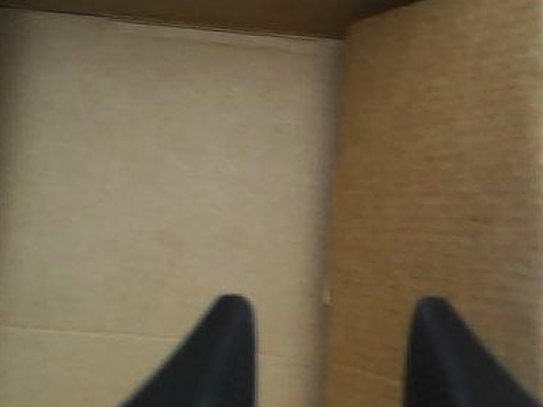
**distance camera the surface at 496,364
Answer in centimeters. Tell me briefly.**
The distance between the lens and the surface at 496,364 is 9.5 cm.

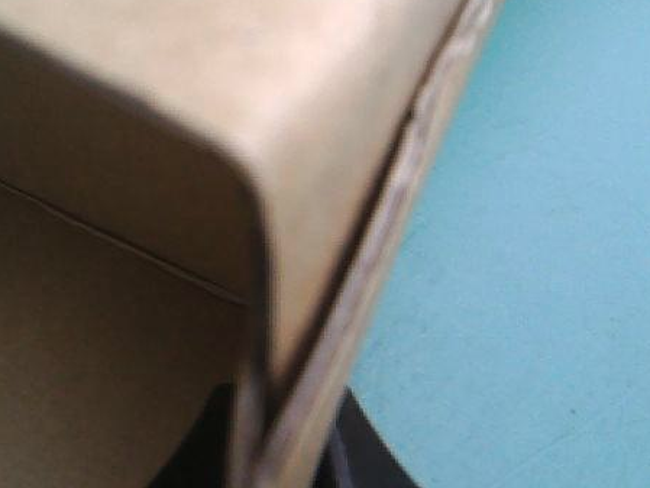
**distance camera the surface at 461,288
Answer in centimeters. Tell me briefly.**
The distance between the lens and the surface at 461,288 is 25.9 cm.

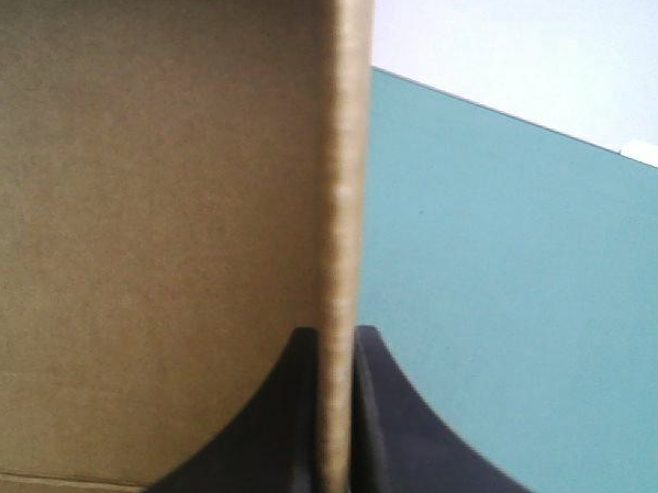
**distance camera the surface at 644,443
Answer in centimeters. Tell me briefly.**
The distance between the lens and the surface at 644,443 is 44.3 cm.

